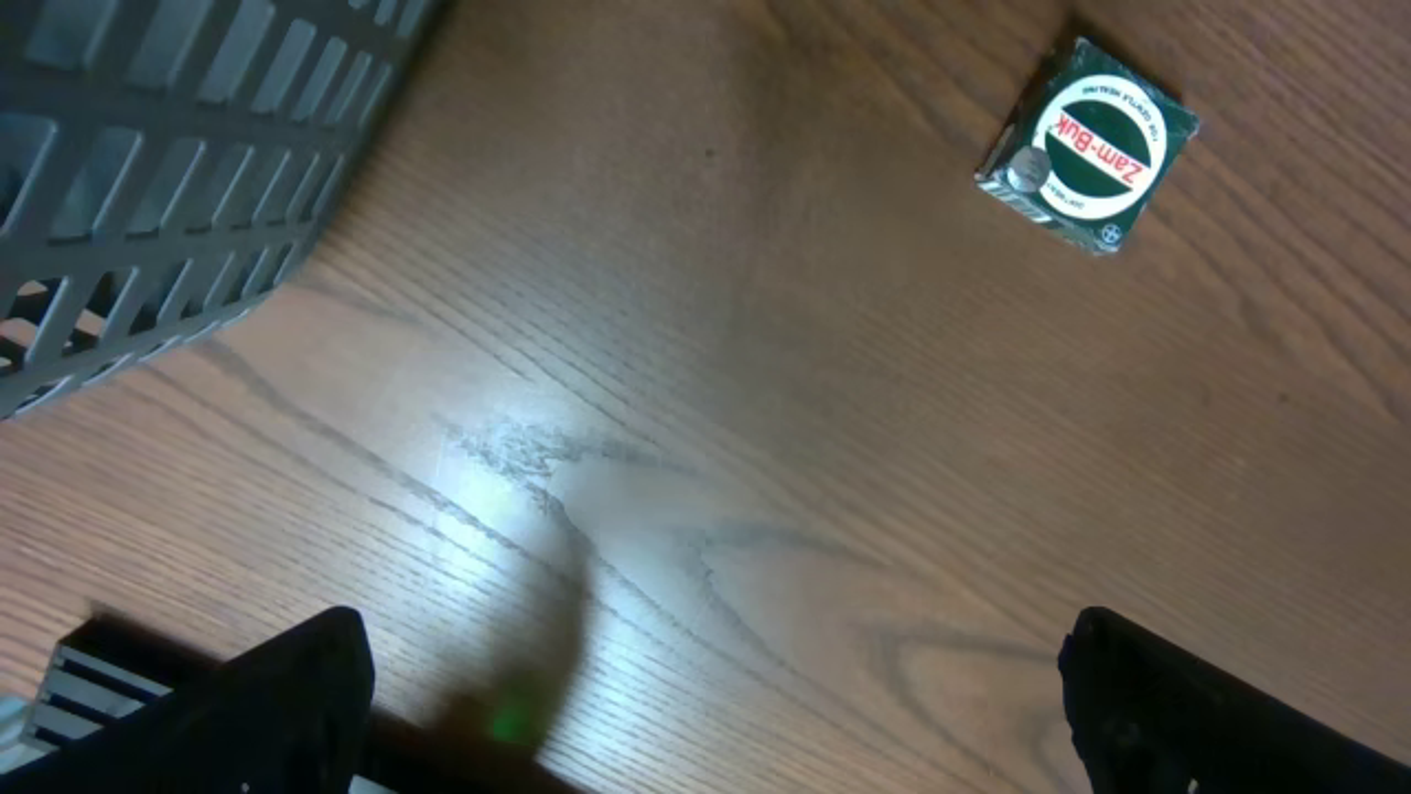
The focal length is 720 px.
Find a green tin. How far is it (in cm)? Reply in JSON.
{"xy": [1094, 135], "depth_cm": 28.6}
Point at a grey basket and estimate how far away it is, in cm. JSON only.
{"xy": [188, 106], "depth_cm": 15.7}
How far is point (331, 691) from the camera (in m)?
0.090
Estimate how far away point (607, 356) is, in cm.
32.5
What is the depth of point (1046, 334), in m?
0.329
